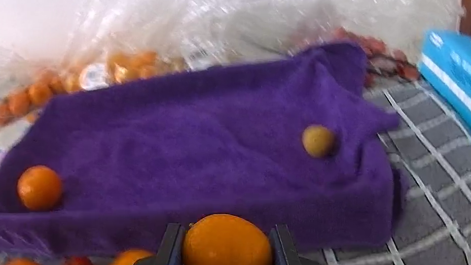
Left or right: which way does the small yellow fruit @ (318, 139) travel to reach the orange @ (225, 253) in this shot?

left

In this gripper camera view, is the small yellow fruit @ (318, 139) narrow enough to fit between fingers that open to 0.5 inches?

no

depth check: moving the orange @ (225, 253) to the small yellow fruit @ (318, 139), does it go closer to the camera or farther from it?

farther

Starting at the small yellow fruit @ (318, 139) in the picture, would you move down or up to reach the orange @ (225, 253)?

down

